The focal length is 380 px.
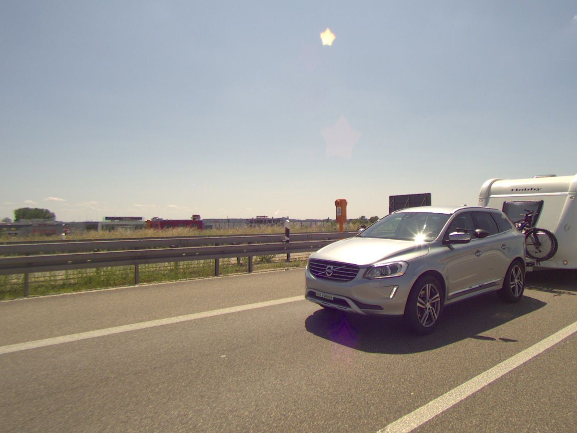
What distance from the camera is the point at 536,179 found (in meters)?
9.05

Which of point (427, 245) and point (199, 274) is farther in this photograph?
point (199, 274)

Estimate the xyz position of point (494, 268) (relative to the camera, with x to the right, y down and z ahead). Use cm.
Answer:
(327, 80, 585)

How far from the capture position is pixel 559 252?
25.7 ft

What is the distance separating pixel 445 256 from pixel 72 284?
803 cm

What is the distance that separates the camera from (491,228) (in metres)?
5.24

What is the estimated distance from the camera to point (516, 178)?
9.57 meters

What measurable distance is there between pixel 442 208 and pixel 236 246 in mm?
5580

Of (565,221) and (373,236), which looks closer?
(373,236)

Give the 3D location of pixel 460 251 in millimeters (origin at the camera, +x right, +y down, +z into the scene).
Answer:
(2394, 471, 5146)

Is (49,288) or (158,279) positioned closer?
(49,288)

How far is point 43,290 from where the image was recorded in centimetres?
830

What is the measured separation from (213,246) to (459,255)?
620cm

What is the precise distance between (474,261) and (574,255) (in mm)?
4231

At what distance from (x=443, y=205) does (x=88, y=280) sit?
761 cm

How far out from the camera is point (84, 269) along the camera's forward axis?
28.7 feet

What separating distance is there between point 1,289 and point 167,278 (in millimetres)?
3167

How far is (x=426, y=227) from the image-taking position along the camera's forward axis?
6.90 m

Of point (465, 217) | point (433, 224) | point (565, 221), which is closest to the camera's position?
point (465, 217)

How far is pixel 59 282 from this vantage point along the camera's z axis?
880 cm

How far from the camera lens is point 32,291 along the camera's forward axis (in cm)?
825

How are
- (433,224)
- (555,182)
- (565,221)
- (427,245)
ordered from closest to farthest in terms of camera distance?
(427,245), (433,224), (565,221), (555,182)

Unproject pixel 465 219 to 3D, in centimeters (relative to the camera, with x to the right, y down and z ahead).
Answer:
(295, 6, 615)
